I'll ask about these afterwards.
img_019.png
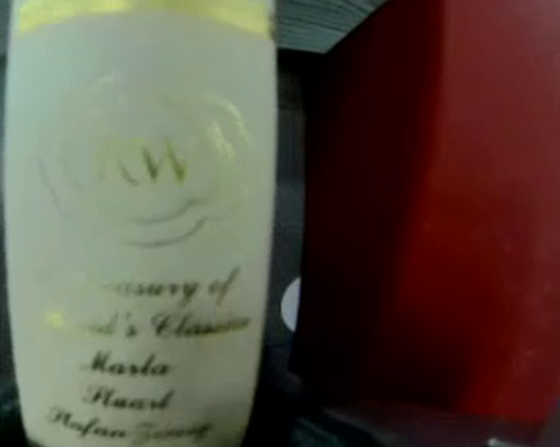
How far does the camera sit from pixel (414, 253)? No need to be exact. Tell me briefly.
Approximately 125 mm.

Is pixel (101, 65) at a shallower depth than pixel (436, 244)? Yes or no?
Yes

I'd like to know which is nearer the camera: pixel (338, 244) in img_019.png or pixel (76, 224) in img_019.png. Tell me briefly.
It's pixel (76, 224) in img_019.png.

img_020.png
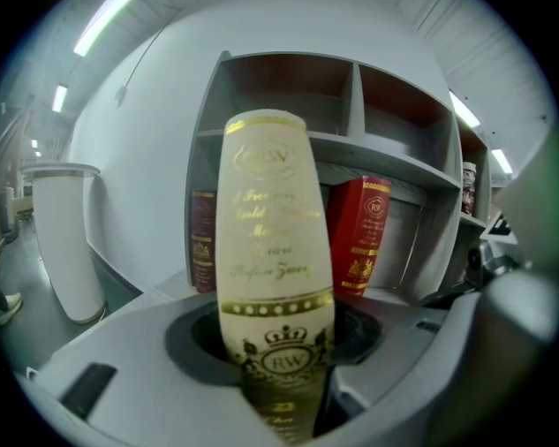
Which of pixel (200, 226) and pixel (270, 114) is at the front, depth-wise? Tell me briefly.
Looks like pixel (270, 114).

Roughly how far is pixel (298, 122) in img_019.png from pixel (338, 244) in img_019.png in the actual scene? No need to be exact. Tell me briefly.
87 mm

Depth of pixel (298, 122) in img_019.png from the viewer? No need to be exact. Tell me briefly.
It's 210 mm away.

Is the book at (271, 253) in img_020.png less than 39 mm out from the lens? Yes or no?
No

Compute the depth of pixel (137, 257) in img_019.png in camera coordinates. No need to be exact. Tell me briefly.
It's roughly 41 mm from the lens.

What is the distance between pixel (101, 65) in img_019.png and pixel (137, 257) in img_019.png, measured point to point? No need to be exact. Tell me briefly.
About 29 mm, straight-line.

